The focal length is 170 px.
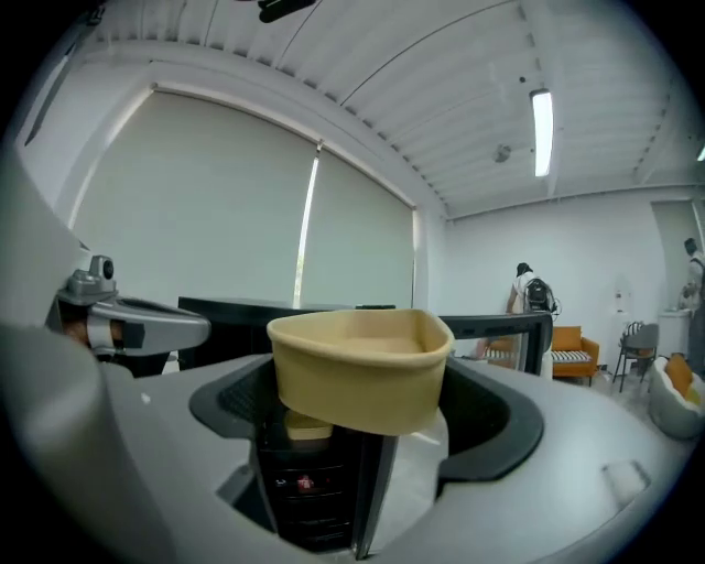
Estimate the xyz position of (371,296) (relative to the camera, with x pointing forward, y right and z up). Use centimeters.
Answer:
(178.6, 18.6, -20.3)

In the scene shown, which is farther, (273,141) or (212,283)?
(273,141)

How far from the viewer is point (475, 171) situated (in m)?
1.79

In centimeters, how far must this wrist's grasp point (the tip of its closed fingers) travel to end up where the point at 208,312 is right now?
25.8

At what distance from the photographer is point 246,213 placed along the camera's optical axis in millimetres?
998

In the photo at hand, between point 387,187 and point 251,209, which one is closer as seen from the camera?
point 251,209

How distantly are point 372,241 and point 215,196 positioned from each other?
150.4 cm

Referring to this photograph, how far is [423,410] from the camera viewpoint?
5.6 centimetres

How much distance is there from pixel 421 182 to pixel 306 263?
2090 millimetres

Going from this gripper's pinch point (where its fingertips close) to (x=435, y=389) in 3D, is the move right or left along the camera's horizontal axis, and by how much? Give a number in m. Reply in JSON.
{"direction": "right", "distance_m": 0.041}

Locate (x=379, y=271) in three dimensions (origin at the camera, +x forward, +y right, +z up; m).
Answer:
(1.880, 0.284, 0.076)

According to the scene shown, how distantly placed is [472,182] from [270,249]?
112.63 inches

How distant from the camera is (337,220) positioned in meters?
1.52

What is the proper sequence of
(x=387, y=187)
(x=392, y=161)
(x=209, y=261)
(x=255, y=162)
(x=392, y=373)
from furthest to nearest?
(x=387, y=187), (x=392, y=161), (x=255, y=162), (x=209, y=261), (x=392, y=373)

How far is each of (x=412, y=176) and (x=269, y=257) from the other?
6.879 ft

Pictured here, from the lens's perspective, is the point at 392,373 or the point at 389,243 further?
the point at 389,243

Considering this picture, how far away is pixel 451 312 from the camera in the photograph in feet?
8.71

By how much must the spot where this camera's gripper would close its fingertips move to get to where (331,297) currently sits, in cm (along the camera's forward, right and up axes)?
(134.2, -20.2, -12.2)

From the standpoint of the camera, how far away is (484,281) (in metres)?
2.33

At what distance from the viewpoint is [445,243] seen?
2771 mm

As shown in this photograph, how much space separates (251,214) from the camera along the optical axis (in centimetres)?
102.4

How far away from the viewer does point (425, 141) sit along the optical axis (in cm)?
152.8

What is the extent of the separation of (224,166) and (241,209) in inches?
14.36

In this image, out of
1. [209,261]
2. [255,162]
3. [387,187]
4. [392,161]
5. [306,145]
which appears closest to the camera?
[209,261]

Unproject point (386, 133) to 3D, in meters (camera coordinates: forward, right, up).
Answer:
(1.512, 0.356, 1.636)

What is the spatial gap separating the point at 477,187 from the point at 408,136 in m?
1.50

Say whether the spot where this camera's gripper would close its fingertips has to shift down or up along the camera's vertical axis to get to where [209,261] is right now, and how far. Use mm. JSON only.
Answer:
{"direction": "up", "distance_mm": 157}
